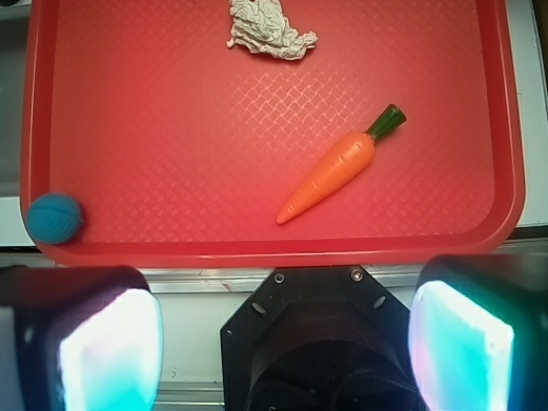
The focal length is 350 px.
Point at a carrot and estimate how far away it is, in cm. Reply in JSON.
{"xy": [338, 169], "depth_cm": 26.7}
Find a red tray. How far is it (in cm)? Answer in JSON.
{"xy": [163, 169], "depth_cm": 28.5}
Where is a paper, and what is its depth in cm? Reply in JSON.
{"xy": [269, 28], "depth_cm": 28.0}
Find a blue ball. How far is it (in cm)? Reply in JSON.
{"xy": [55, 218], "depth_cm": 26.1}
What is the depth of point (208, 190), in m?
0.282
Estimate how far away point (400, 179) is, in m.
0.280
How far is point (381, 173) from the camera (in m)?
0.280
